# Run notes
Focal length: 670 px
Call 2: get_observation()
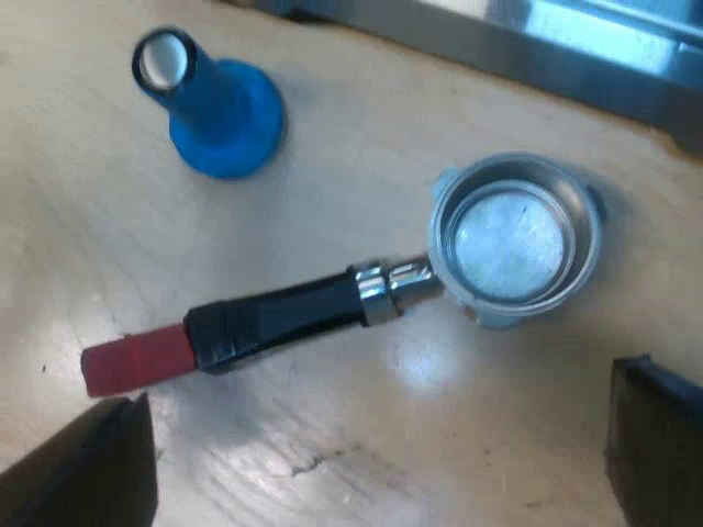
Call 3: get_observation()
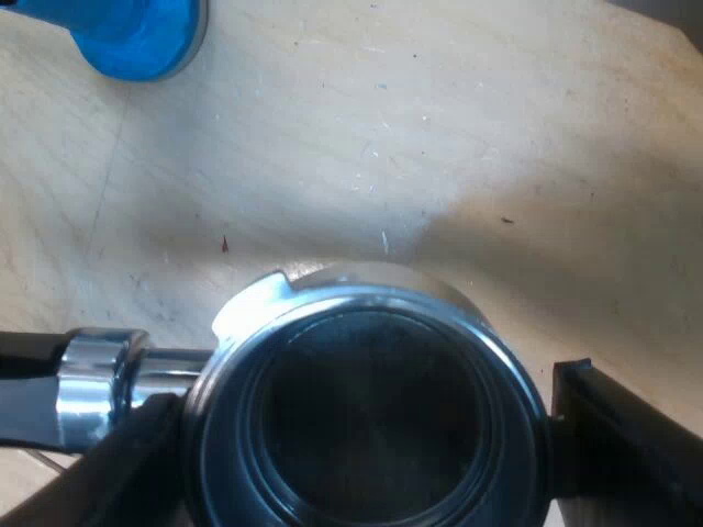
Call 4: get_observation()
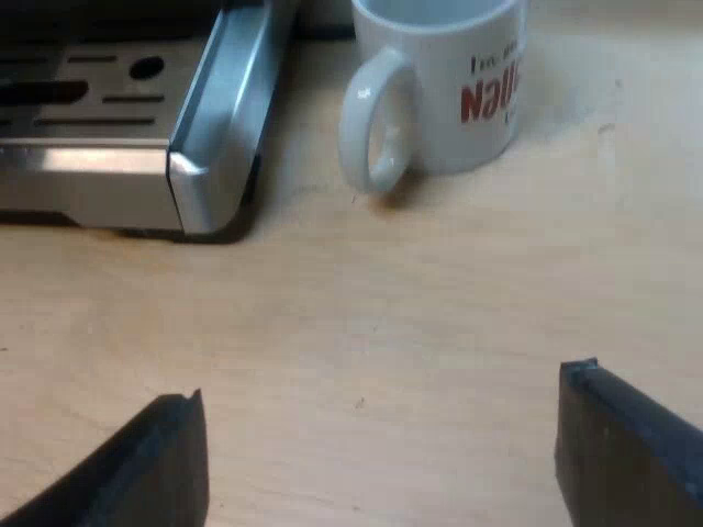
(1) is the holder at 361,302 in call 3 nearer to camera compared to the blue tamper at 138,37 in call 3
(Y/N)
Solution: Y
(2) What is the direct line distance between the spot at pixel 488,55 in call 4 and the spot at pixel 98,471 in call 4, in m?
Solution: 0.267 m
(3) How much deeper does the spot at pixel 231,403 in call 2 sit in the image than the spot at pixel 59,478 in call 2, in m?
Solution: 0.213 m
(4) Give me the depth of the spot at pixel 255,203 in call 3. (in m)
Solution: 0.246 m
